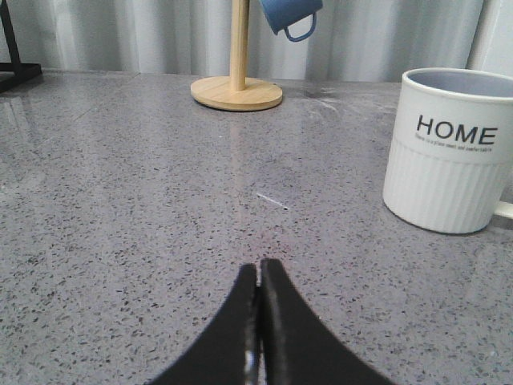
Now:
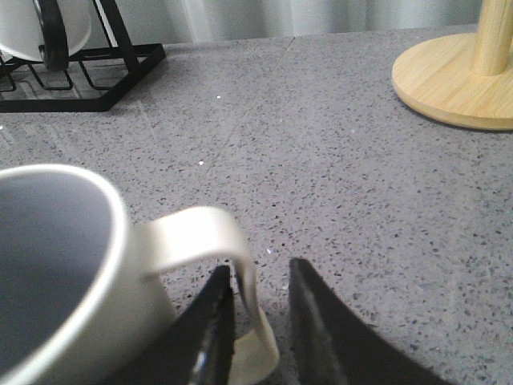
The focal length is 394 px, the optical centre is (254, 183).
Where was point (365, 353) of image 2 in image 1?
on the gripper
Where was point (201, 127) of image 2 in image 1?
[71, 104]
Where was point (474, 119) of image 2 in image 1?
[223, 104]
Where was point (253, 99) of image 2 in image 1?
[108, 95]
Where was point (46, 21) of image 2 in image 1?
out of view
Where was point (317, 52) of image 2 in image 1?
[153, 80]
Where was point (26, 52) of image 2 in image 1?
out of view
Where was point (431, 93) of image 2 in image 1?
[207, 94]
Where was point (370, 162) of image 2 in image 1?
[172, 119]
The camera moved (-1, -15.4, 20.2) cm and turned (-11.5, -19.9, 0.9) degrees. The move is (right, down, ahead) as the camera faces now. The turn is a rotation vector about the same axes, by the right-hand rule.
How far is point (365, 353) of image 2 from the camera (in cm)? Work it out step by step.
In image 1: it moves with the camera, so can't triangulate
Depth by eye: about 6.9 cm
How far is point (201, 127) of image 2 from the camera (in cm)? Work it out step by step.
In image 1: (71, 104)
Lens distortion: small
Without the rotation = (71, 104) rotated by (11.5, 19.9, -0.9) degrees = (212, 30)
Parallax in y = 30 - 127 = -97 px
Pixels from centre = 30 - 183 = -153 px
Depth = (focal length * move down - pixels from centre * move ahead) / parallax = (394 * (-15.4) - (-153) * 20.2) / (-97) = (-6067.6 - (-3090.6)) / (-97) = -2977 / (-97) = 30.7 cm
